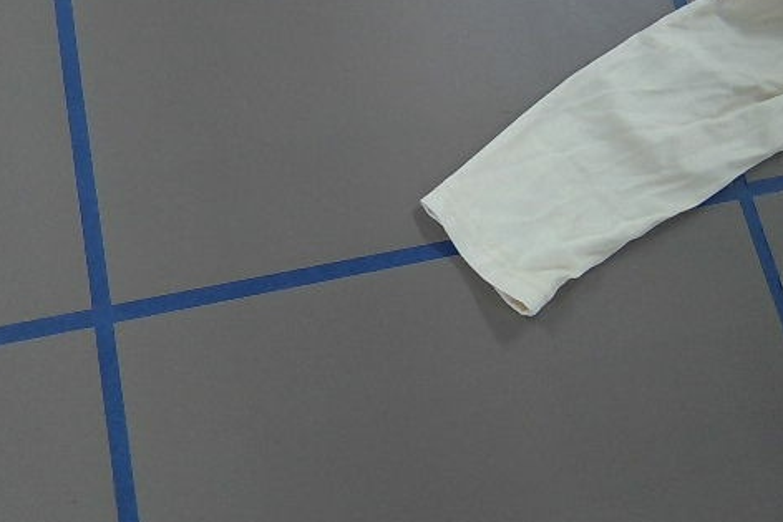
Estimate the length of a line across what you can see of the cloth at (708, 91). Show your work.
True size ≈ 11.3 cm
Edges: (662, 19), (754, 163)
Size in the image = √((754 - 662)² + (163 - 19)²) = 171 px
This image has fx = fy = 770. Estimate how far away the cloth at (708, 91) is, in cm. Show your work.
Distance from the camera = focal length × true size / size in the image = 770 × 11.3 / 171 = 50.9 cm
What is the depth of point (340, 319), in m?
0.439
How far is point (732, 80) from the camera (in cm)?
51.6
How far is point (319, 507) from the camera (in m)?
0.411
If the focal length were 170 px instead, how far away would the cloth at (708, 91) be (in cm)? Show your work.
Distance from the camera = focal length × true size / size in the image = 170 × 11.3 / 171 = 11.2 cm
